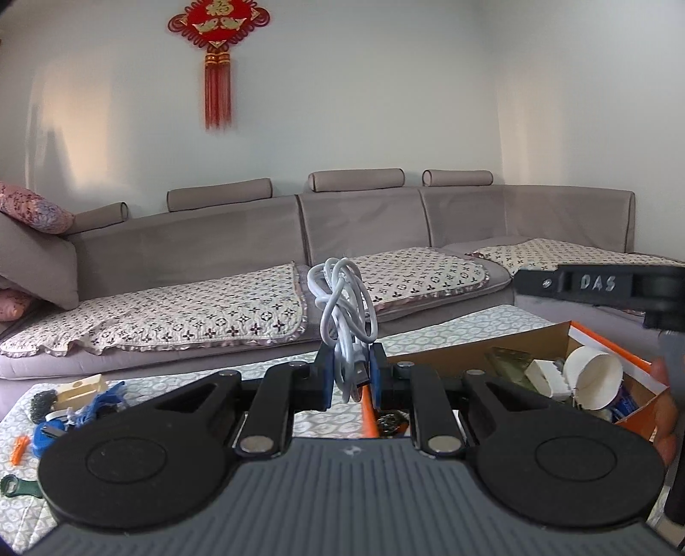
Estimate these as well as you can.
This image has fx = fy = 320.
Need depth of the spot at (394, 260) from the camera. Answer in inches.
50.7in
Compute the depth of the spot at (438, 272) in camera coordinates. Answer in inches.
40.7in
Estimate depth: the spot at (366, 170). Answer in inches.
60.6in
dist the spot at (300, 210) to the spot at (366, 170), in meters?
0.392m
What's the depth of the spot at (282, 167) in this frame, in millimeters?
1444mm
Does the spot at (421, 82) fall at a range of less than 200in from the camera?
yes
